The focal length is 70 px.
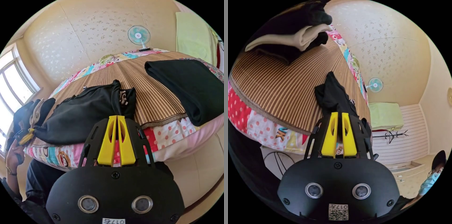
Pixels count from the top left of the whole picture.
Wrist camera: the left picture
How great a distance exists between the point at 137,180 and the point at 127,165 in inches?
0.77

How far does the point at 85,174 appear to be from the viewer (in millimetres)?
40

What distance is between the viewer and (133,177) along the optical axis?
38 mm

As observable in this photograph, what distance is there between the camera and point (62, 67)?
1438 mm

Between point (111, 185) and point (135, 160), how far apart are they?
3.1cm

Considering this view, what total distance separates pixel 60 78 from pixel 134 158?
2355 millimetres

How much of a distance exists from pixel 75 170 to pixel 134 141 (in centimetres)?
6.4

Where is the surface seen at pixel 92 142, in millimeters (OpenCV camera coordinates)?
(-21, 32, 74)

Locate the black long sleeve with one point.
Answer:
(86, 107)

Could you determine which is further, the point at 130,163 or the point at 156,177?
the point at 130,163

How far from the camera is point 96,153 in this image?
63mm

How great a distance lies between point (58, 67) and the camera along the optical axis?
1417 mm

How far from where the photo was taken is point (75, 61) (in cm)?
139.8

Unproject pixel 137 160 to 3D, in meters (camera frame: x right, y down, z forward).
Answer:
(0.023, 0.044, 0.056)

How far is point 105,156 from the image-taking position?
0.061 metres

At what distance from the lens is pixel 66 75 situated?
1.632m
